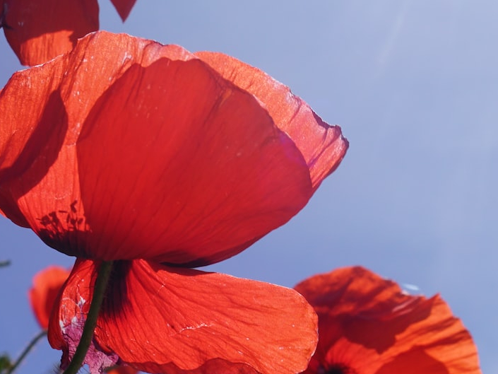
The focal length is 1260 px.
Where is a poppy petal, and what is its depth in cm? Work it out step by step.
Position in the image: (192, 324)
Edges: (61, 302), (313, 343)
Size in the image = sqrt((313 - 61)^2 + (343 - 302)^2) = 255 px
Physical size: about 4.3 cm
Depth = focal length * physical size / size in the image = 1260 * 4.3 / 255 = 21.2 cm
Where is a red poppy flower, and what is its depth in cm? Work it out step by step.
Position in the image: (152, 199)
Edges: (10, 80), (315, 333)
Size in the image = sqrt((315 - 10)^2 + (333 - 80)^2) = 396 px
Physical size: about 6.0 cm
Depth = focal length * physical size / size in the image = 1260 * 6.0 / 396 = 19.1 cm
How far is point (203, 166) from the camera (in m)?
0.188
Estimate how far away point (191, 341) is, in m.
0.212
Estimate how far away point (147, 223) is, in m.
0.195
